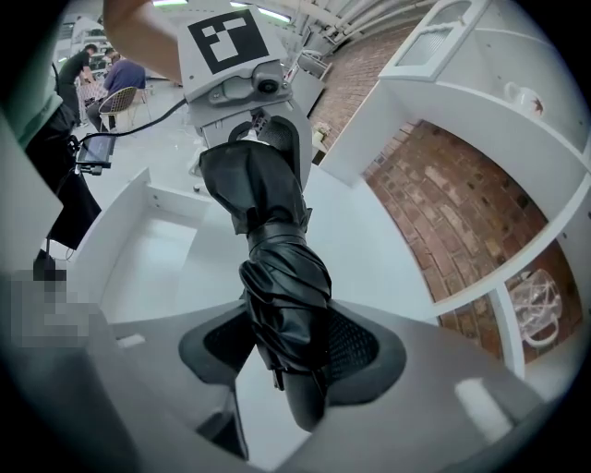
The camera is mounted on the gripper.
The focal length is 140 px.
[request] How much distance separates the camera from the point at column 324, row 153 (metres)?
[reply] 1.146
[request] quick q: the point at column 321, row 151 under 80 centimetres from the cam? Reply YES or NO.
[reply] NO
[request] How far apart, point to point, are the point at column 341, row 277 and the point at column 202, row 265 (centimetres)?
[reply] 27.1
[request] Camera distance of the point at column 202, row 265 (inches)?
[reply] 7.1
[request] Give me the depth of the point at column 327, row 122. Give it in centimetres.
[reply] 135.9
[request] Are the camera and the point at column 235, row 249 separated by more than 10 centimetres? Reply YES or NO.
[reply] YES
